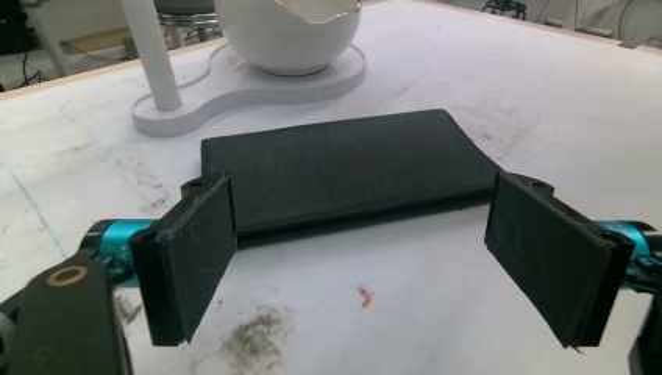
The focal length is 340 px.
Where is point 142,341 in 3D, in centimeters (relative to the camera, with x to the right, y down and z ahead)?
(-8.2, 6.7, 14.6)

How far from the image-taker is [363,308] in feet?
0.53

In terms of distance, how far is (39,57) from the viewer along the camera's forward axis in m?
1.90

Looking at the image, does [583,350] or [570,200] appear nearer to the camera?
[583,350]

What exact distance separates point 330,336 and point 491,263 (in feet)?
0.32

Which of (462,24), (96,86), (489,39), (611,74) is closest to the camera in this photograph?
(96,86)

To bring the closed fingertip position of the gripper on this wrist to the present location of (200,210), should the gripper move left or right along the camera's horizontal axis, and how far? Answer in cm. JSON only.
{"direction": "left", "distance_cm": 4.1}

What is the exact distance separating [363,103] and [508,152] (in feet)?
0.44

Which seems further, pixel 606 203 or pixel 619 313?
pixel 606 203

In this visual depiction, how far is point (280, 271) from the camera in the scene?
0.578 feet

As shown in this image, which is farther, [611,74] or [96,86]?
[611,74]

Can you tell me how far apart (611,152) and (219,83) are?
341 mm

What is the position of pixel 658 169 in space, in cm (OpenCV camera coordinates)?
(25.0, -1.4, 25.8)

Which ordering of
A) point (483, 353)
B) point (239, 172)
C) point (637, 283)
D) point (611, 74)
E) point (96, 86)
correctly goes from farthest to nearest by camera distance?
point (611, 74) → point (96, 86) → point (239, 172) → point (483, 353) → point (637, 283)

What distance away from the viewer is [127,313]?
153 millimetres

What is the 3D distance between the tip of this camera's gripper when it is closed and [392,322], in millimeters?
73

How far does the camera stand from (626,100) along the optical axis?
0.35 m

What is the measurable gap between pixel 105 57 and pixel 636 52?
2.42m

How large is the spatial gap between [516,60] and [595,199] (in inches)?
10.52

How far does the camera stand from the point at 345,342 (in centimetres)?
14.9

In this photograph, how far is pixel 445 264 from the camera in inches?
7.19

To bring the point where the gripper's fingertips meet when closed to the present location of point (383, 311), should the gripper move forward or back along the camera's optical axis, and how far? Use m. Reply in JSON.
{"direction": "forward", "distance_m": 0.047}

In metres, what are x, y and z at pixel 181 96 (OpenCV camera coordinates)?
(-0.131, -0.080, 0.296)

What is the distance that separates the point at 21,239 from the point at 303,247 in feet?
0.51

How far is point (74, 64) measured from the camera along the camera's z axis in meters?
1.92

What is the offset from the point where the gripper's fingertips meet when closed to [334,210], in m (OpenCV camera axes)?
(-0.008, 0.005, 0.075)

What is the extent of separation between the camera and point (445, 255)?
7.39 inches
